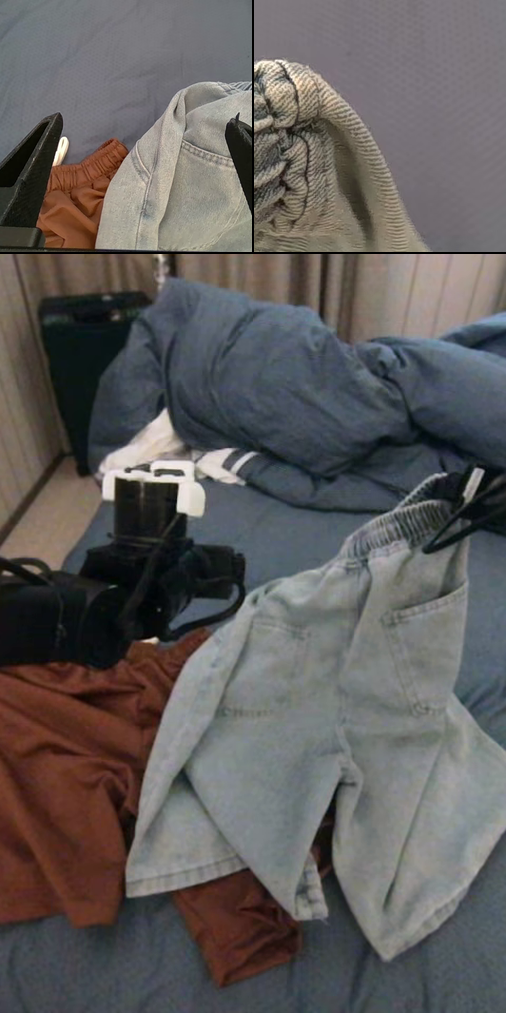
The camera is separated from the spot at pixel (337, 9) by 53.6 cm.
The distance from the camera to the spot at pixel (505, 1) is 51.6 cm.
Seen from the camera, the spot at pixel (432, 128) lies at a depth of 45.9 cm.
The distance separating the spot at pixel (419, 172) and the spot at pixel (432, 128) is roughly 4.7 cm.
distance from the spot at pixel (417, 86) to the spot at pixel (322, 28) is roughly 13.3 cm
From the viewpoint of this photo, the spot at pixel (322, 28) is 52.6 cm away.
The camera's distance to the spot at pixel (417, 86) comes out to 48.1 cm.
